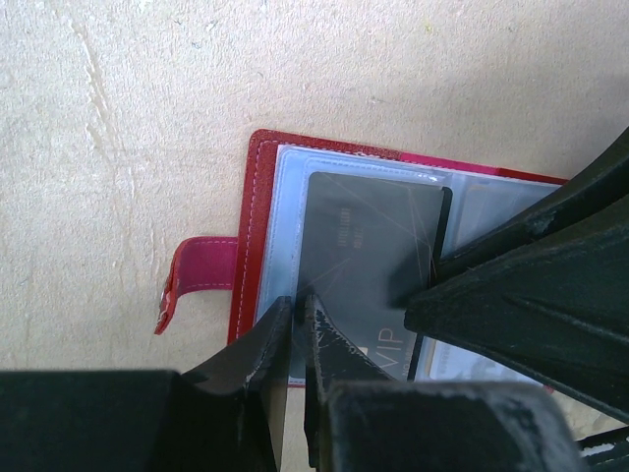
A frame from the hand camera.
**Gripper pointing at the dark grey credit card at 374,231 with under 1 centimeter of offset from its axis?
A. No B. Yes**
A.

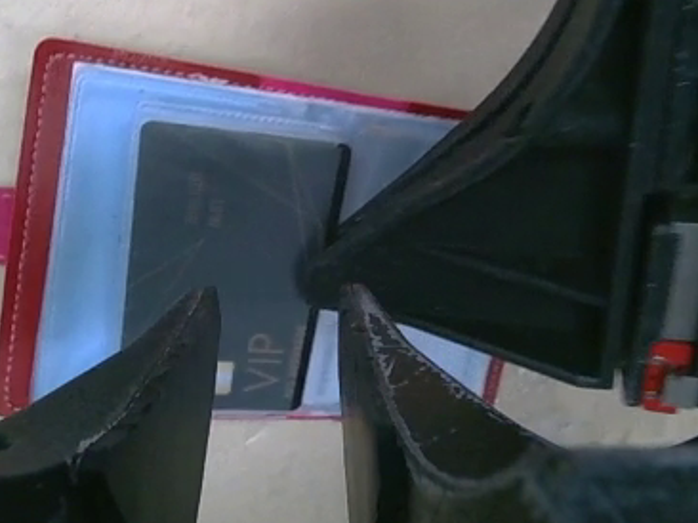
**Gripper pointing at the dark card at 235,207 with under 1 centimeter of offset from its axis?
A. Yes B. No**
B.

